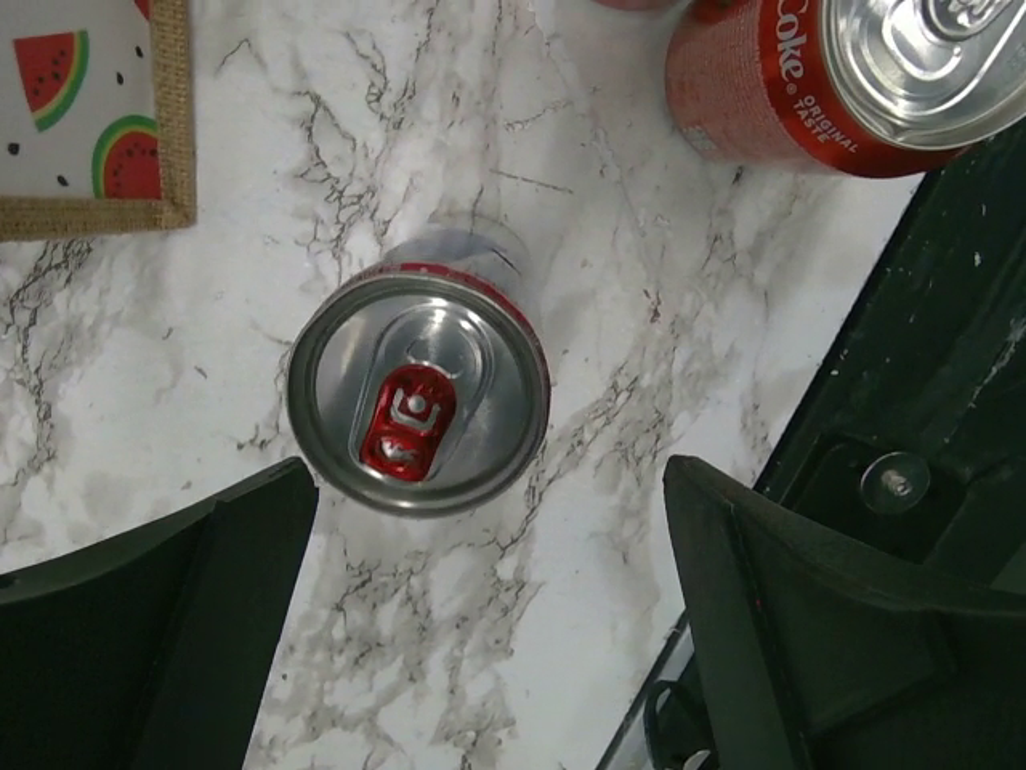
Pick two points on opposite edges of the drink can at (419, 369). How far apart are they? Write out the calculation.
True size ≈ 5.1 cm
Opposite edges: (288, 384), (544, 355)
Apparent size = √((544 - 288)² + (384 - 355)²) = 258 px
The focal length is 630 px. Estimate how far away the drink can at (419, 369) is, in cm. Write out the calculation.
Depth = focal length · true size / apparent size = 630 · 5.1 / 258 = 12.5 cm
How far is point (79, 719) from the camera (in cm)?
6.9
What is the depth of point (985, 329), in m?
0.25
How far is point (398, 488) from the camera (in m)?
0.13
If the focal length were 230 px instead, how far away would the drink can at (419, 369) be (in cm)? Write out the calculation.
Depth = focal length · true size / apparent size = 230 · 5.1 / 258 = 4.5 cm
